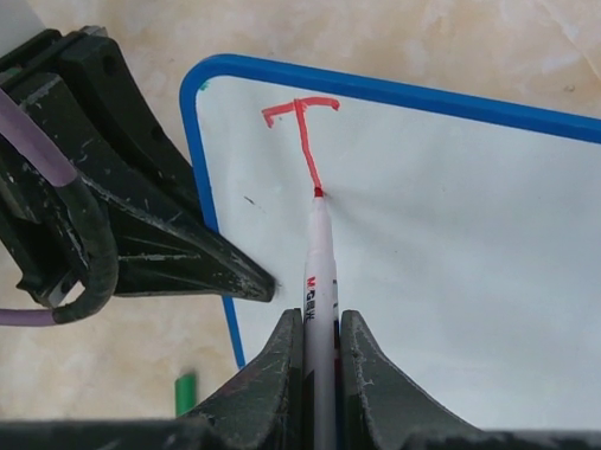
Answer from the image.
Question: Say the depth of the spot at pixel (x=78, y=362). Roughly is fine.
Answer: About 36 cm.

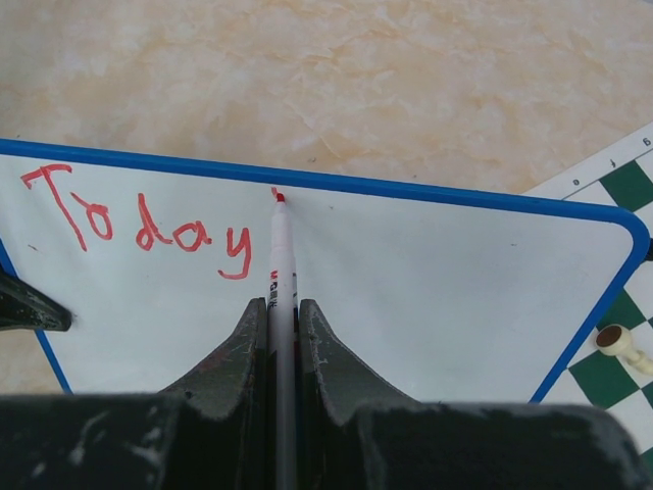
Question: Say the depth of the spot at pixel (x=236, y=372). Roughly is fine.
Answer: About 8 cm.

